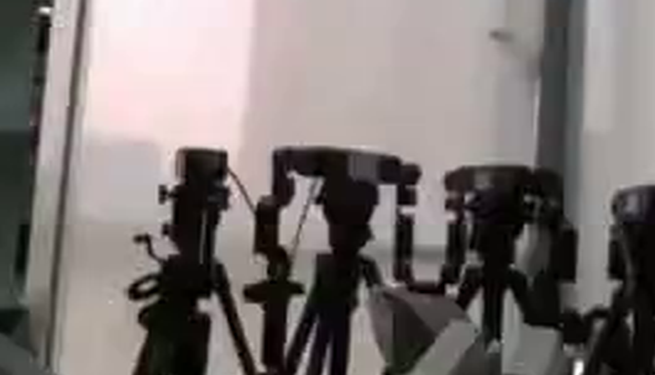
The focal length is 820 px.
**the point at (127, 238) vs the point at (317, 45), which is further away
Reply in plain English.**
I'd go with the point at (317, 45).

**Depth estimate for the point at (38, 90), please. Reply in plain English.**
It's 1.02 m away.

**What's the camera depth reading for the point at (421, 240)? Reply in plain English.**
Somewhere near 1.79 m.

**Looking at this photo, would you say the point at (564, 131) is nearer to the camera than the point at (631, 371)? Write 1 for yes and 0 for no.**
0

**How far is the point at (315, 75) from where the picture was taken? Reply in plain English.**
Roughly 1.83 m from the viewpoint.

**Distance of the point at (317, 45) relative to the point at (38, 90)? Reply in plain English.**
~0.90 m

